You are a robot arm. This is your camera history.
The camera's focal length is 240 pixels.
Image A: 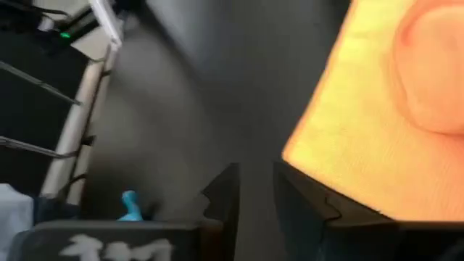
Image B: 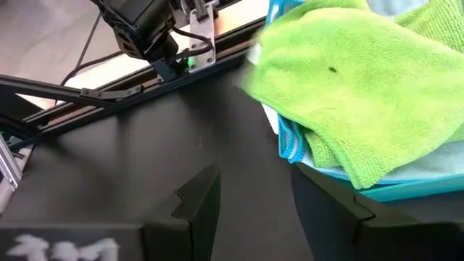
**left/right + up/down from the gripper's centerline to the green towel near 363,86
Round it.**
The move is 4 inches to the right and 1 inch up.

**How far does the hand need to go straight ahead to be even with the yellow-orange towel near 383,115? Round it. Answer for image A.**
About 2 inches.

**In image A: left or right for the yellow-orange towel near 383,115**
Easy: right.

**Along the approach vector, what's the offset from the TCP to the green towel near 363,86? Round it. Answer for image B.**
Something like 4 inches.

